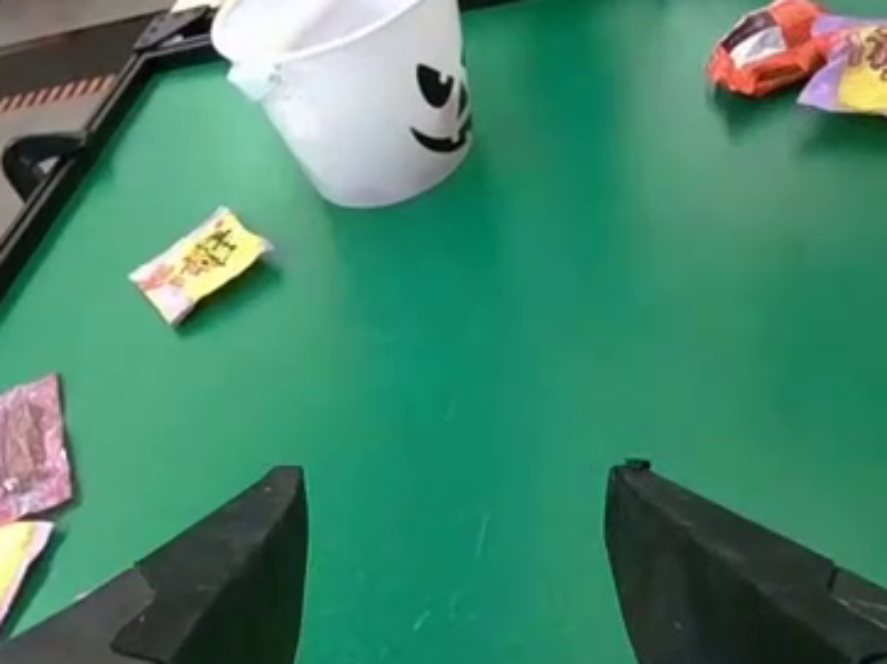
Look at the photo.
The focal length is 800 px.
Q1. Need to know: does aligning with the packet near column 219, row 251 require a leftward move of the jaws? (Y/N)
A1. Y

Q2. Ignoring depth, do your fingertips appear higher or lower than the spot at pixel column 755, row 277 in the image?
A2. lower

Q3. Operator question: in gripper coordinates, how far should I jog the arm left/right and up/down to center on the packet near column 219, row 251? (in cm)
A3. left: 11.6 cm and down: 4.9 cm

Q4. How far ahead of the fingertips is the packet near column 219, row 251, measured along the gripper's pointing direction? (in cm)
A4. 39.0 cm

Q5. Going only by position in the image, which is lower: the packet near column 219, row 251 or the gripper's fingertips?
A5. the gripper's fingertips

